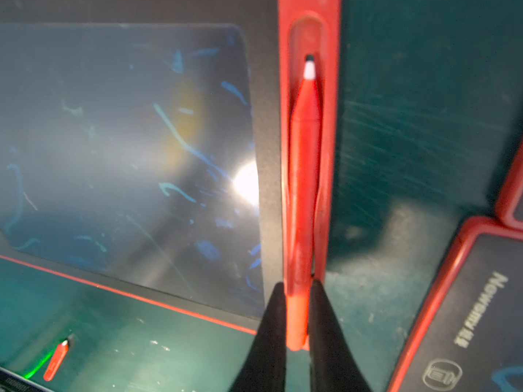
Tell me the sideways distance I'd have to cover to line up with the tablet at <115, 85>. Left 69 millimetres.
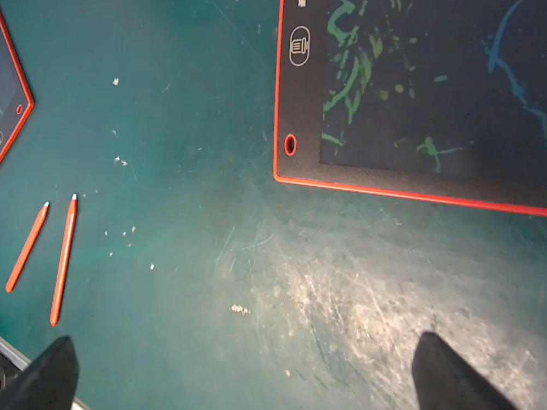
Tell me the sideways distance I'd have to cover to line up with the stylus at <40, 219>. Left 197 millimetres.
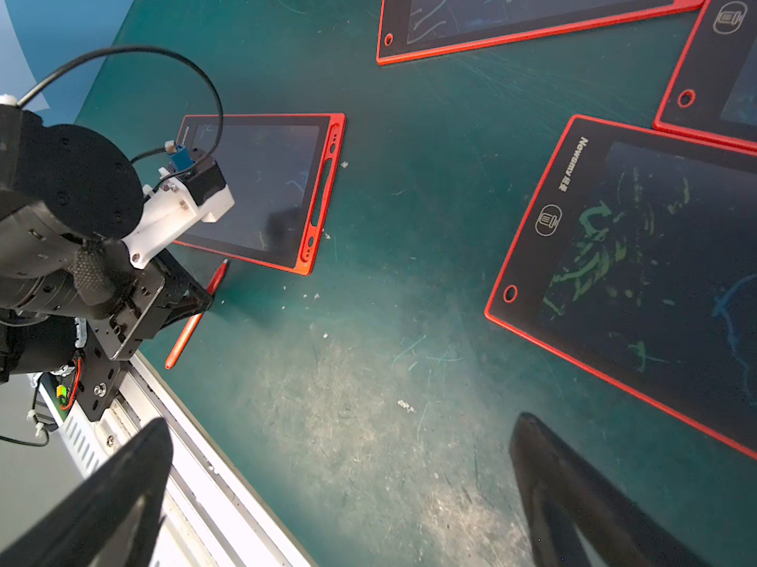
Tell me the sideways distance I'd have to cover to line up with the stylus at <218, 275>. Left 123 millimetres.
